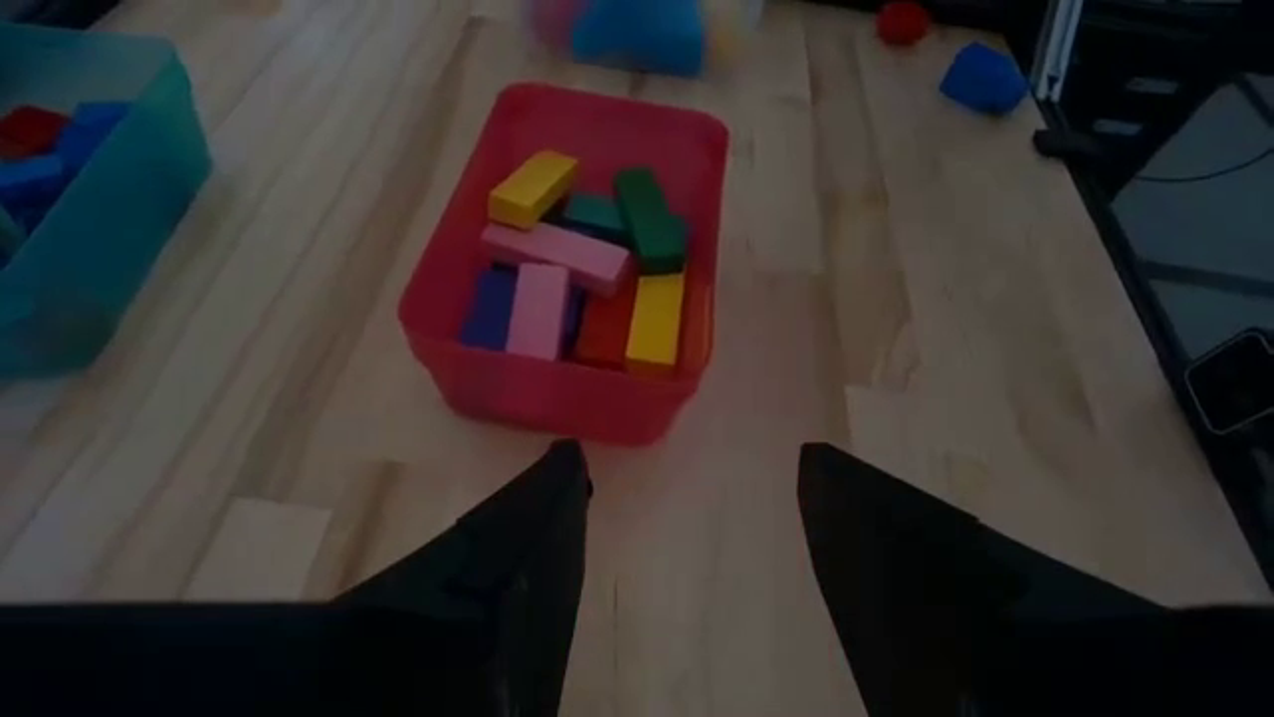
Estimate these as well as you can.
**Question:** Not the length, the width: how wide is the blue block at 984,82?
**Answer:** 5.9 centimetres

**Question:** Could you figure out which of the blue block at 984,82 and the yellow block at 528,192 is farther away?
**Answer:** the blue block

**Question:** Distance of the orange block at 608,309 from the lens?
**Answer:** 33.3 centimetres

